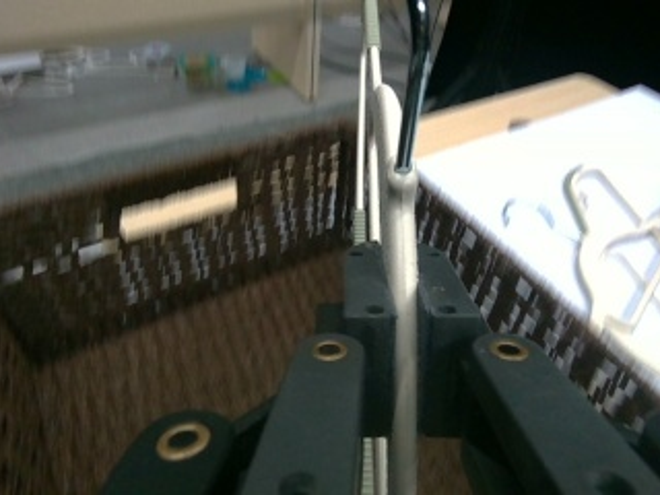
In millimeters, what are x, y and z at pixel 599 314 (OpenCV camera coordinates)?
(227, 57, 364)

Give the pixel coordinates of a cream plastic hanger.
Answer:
[397,221]

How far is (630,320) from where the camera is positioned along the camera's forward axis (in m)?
0.362

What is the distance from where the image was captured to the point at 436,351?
0.078m

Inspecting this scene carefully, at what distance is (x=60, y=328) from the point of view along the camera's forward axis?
1.033 feet

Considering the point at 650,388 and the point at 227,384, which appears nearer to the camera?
the point at 650,388

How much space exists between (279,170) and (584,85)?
2.080 feet

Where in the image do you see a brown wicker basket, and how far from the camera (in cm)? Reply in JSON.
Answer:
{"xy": [526, 295], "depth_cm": 23.4}

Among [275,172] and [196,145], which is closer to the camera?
[275,172]

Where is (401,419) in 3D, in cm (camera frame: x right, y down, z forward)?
(1.3, 3.2, 8.3)

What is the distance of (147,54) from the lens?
2025 millimetres

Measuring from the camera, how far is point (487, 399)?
63 mm

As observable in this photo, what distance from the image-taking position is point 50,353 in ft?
1.019

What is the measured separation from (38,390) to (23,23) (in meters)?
1.417

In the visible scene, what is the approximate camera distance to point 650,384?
0.619 feet

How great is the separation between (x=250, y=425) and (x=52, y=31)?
163.8 cm

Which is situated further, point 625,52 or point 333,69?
point 333,69

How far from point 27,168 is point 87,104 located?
15.88 inches

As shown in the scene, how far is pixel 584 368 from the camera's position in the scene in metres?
0.213
